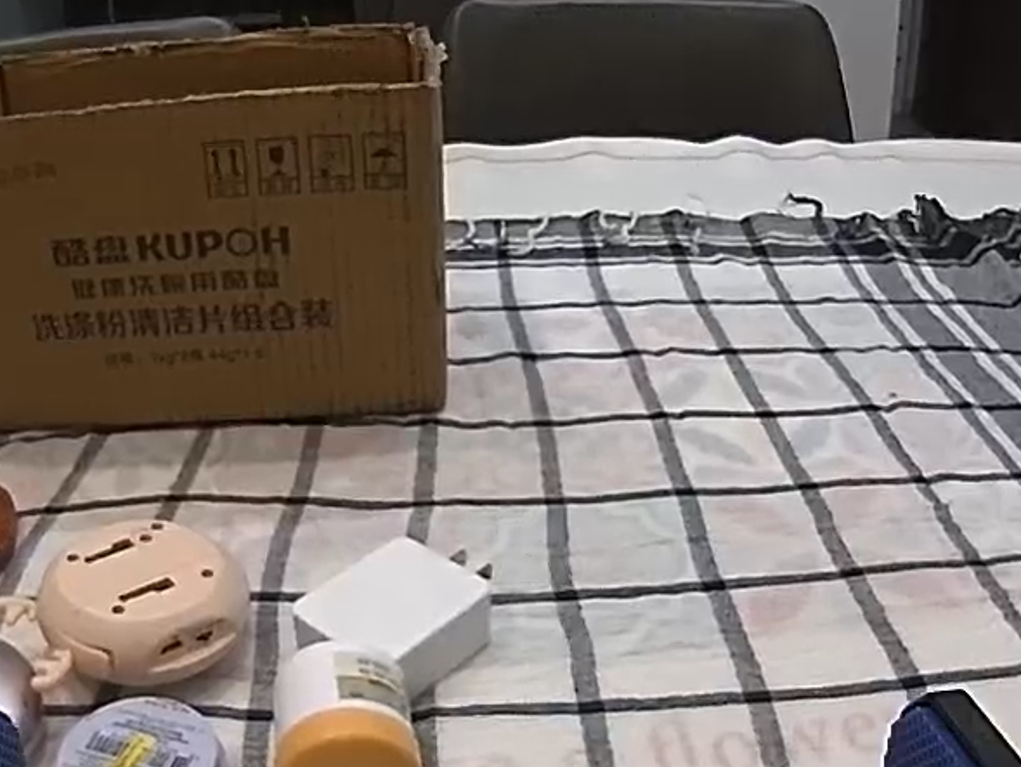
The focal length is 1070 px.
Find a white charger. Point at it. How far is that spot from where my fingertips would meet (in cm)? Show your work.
Where the fingertips would meet: pixel (460, 695), depth ≈ 12.9 cm
White charger: pixel (401, 603), depth ≈ 33.7 cm
Ahead = object depth − fingertip depth = 33.7 − 12.9 = 20.8 cm
Right of the fingertips ≈ -1.7 cm
Down from the fingertips ≈ 2.8 cm
Straight-line distance = √(ahead² + right² + down²) = √(20.8² + (-1.7)² + 2.8²) = 21.1 cm
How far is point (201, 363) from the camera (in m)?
0.458
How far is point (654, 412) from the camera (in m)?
0.477
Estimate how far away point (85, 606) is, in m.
0.316
